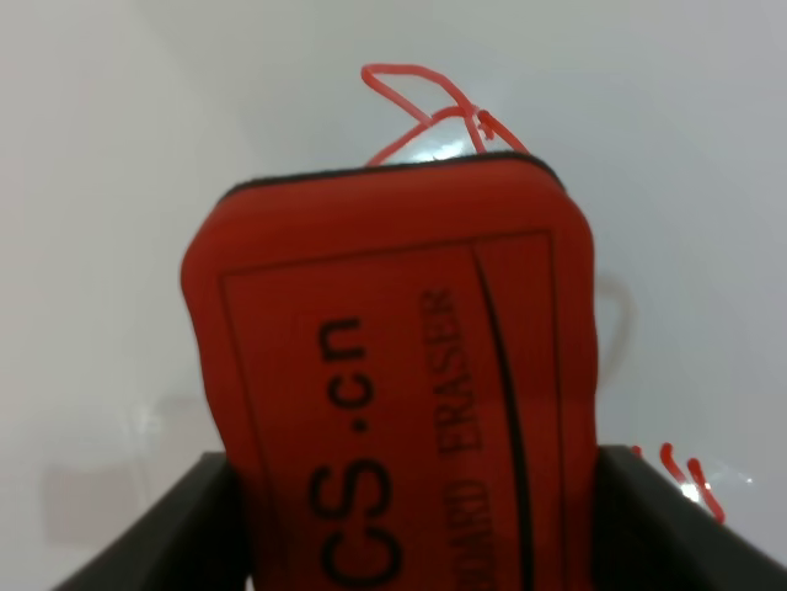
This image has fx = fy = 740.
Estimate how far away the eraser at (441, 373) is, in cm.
10.6
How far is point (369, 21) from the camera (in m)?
0.23
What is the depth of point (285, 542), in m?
0.11
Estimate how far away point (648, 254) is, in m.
0.24
